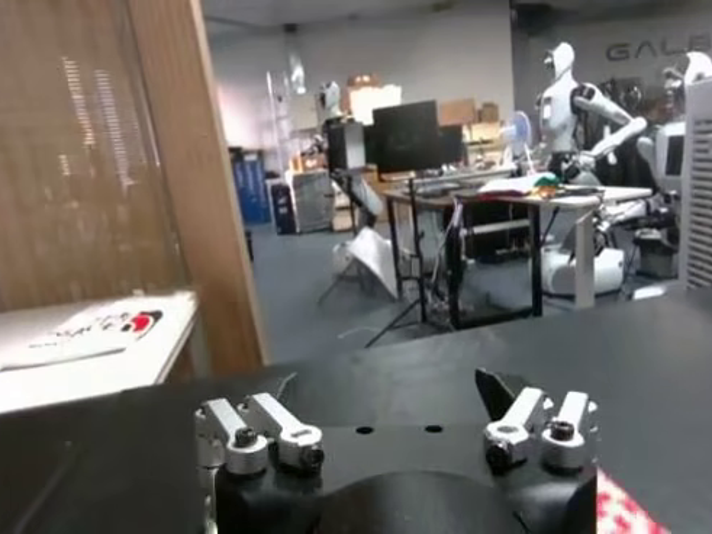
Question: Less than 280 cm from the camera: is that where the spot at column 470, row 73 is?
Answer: No

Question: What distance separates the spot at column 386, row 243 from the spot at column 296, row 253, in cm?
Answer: 189.2

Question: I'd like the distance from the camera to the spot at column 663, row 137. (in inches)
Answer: 74.9

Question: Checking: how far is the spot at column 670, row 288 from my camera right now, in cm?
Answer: 204.9

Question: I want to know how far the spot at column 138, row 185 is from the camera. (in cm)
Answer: 132.3

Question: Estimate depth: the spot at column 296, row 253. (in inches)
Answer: 211.0

